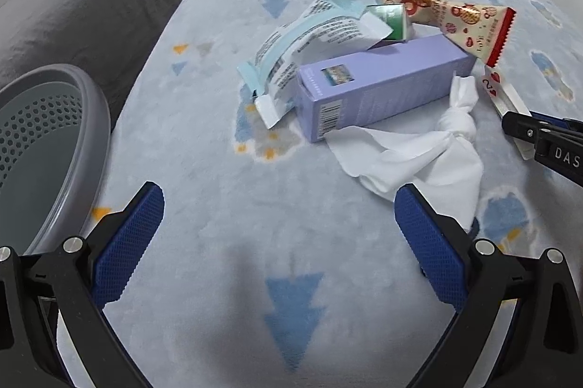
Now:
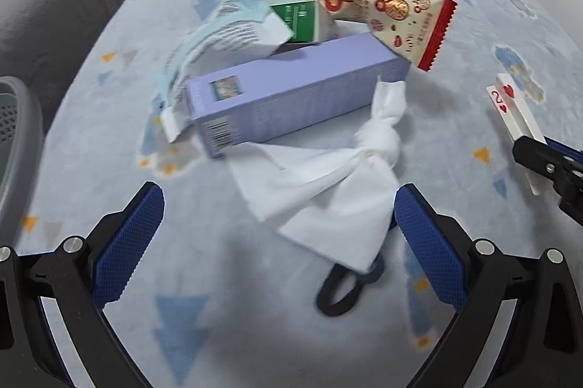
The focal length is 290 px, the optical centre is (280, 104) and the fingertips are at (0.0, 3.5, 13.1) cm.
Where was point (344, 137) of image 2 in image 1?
[424, 125]
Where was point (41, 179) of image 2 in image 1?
[114, 168]
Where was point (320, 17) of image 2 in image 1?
[405, 18]
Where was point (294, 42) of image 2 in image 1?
[388, 39]
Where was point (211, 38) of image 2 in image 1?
[316, 30]
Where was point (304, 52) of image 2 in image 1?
[396, 48]
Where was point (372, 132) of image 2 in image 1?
[455, 117]
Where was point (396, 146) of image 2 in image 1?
[475, 129]
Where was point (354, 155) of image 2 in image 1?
[445, 136]
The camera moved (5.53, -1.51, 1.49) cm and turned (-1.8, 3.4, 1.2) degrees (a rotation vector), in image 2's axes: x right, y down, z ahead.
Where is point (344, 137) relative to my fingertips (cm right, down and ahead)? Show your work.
Match in image 1: (424, 125)
Lens distortion: too large to triangulate
Estimated depth ≈ 19.2 cm
Right of the camera ≈ 4.4 cm
Down from the camera ≈ 2.2 cm
From the fingertips = (right, down, depth) - fingertips = (4.4, 2.2, 19.2) - (0.0, 3.5, 13.1) = (4.4, -1.3, 6.1) cm
Between the fingers? no
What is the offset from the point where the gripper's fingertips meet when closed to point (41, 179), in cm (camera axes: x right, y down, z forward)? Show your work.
Match in image 1: (114, 168)
Lens distortion: too large to triangulate
Estimated depth ≈ 16.3 cm
Right of the camera ≈ -18.7 cm
Down from the camera ≈ 5.9 cm
From the fingertips = (right, down, depth) - fingertips = (-18.7, 5.9, 16.3) - (0.0, 3.5, 13.1) = (-18.7, 2.4, 3.2) cm
Between the fingers? no
